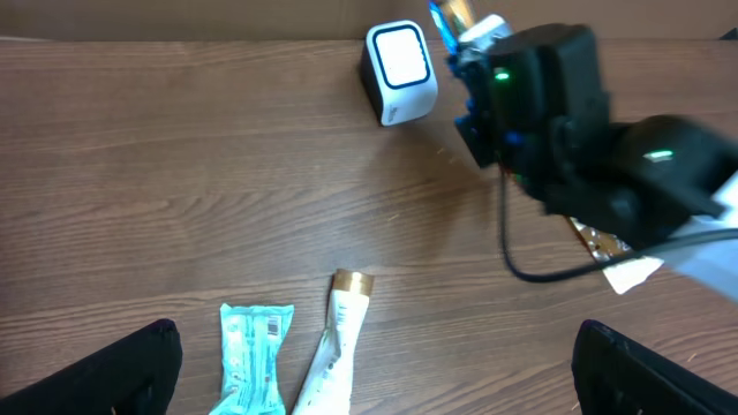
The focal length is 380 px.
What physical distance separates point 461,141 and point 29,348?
61.7 cm

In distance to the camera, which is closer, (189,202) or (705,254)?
(705,254)

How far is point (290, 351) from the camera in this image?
0.46 metres

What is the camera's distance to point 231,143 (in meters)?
0.53

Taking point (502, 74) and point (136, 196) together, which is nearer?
point (502, 74)

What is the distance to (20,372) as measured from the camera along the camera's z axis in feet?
1.34

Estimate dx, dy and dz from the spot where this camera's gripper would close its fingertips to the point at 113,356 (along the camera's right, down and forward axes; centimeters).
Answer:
(-4.9, -0.5, -2.3)

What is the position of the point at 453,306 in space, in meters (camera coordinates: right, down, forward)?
(0.113, 0.133, 0.513)

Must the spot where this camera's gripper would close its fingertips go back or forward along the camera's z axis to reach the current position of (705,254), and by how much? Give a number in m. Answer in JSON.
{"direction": "forward", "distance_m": 0.125}

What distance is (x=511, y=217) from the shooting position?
571 millimetres

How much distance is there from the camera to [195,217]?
490 mm

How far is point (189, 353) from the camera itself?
1.446ft

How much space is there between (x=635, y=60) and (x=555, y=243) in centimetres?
44.7

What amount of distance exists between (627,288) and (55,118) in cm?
85.3

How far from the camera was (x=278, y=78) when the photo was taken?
1.886ft

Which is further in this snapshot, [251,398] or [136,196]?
[136,196]

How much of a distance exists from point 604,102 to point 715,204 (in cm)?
9.2

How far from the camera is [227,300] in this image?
1.529ft

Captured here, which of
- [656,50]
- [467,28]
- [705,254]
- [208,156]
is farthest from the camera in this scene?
[656,50]

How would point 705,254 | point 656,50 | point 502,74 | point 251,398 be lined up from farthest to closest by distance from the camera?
point 656,50 > point 251,398 > point 502,74 > point 705,254

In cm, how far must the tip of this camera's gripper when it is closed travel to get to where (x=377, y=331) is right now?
41.0

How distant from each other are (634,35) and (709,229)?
2.305 ft

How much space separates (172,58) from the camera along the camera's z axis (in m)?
0.56

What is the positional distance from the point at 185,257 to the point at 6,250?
201 mm

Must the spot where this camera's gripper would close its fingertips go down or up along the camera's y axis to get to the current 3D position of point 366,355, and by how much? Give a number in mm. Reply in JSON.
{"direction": "down", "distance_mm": 153}

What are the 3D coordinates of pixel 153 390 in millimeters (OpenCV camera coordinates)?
(-49, 41, 84)

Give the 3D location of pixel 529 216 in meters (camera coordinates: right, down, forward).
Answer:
(0.245, 0.011, 0.576)
